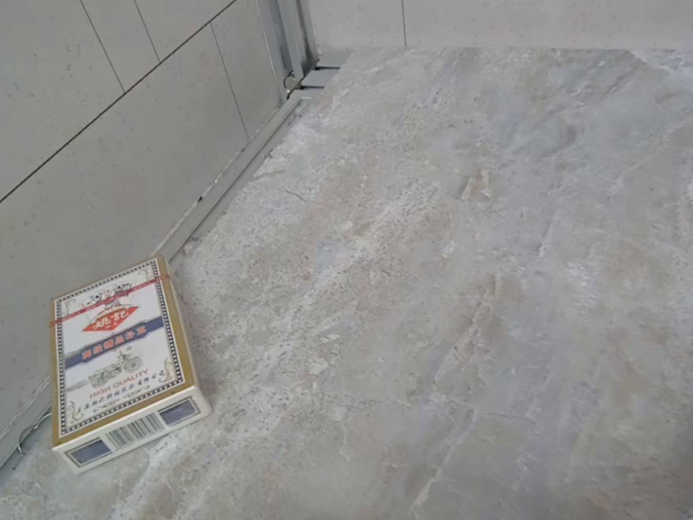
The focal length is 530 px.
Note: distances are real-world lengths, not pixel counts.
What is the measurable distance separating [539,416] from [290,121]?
26.7 centimetres

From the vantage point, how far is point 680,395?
0.181 metres

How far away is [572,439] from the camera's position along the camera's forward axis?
0.177 meters

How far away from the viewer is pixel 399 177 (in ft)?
1.006

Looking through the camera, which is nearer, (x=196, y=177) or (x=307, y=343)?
(x=307, y=343)

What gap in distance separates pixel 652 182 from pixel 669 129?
0.046 metres

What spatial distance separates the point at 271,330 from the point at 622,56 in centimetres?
28.0

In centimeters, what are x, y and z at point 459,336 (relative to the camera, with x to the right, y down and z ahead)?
(4.7, 3.1, 21.9)

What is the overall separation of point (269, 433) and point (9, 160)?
19.7 cm

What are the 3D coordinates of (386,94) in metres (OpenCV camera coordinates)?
(0.027, -0.102, 0.383)

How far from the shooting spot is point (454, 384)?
20.3 cm

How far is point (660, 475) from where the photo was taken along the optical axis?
163mm

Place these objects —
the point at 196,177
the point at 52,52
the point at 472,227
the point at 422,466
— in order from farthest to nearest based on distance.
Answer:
1. the point at 196,177
2. the point at 52,52
3. the point at 472,227
4. the point at 422,466

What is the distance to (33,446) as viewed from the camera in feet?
0.744

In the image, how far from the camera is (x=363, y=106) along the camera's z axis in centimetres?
37.7

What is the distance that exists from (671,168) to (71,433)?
290 millimetres

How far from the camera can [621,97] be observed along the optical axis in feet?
1.062

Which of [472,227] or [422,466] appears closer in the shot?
[422,466]

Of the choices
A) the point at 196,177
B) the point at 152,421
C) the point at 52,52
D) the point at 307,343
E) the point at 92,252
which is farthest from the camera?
the point at 196,177

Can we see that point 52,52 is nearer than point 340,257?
No

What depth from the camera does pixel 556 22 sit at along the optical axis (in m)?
0.380

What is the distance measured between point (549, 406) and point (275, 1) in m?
0.367

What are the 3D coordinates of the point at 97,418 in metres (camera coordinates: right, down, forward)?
(-0.096, 0.058, 0.200)
